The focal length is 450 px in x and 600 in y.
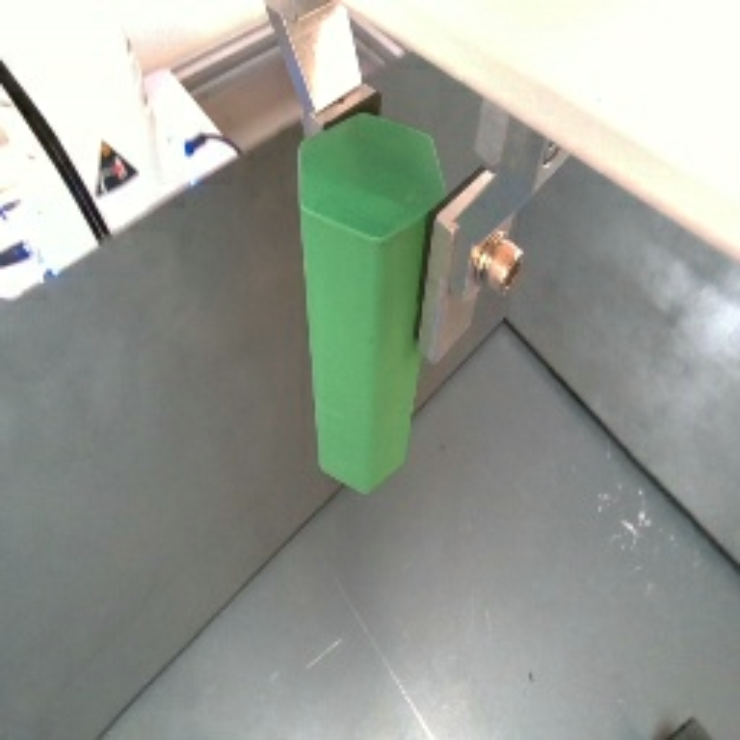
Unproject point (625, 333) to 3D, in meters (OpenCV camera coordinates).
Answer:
(0.234, -0.026, 0.397)

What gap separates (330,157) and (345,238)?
2.1 cm

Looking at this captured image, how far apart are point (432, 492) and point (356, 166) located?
0.947 feet

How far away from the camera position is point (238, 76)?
0.711 metres

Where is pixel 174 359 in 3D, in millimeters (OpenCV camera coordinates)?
(-124, -7, 300)

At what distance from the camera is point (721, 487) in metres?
0.361

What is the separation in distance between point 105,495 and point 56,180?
206mm

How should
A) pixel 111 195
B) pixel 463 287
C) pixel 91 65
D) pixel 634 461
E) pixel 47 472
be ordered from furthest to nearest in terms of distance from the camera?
pixel 634 461, pixel 111 195, pixel 91 65, pixel 47 472, pixel 463 287

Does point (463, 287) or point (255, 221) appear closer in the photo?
point (463, 287)

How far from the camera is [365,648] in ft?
1.095

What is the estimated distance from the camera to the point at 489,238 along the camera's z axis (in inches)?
4.66

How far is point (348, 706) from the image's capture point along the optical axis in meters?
0.318

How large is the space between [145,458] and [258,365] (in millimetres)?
88

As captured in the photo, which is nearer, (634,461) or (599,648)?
(599,648)

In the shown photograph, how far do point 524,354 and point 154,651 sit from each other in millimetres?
371

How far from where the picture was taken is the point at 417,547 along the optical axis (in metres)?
0.366

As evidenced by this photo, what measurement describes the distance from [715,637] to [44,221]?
1.955ft

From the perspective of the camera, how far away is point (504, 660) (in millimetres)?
332

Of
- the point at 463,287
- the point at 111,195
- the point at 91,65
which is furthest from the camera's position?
the point at 111,195

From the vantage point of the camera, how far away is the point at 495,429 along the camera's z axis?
0.412m

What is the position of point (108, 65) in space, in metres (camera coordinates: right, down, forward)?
(-0.191, -0.175, 0.338)

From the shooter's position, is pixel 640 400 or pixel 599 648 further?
pixel 640 400

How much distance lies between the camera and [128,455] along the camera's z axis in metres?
0.292
